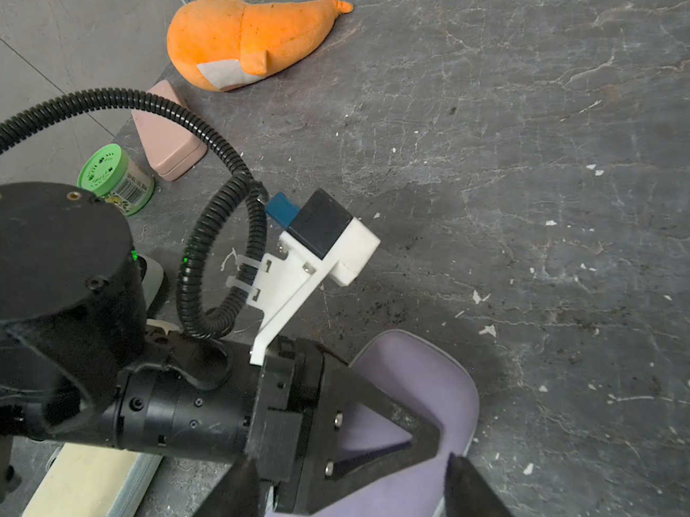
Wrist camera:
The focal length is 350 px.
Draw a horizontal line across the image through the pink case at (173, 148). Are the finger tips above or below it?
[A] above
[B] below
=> [B] below
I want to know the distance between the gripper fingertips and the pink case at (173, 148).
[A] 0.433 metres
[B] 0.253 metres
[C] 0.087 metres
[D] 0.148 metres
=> [A] 0.433 metres
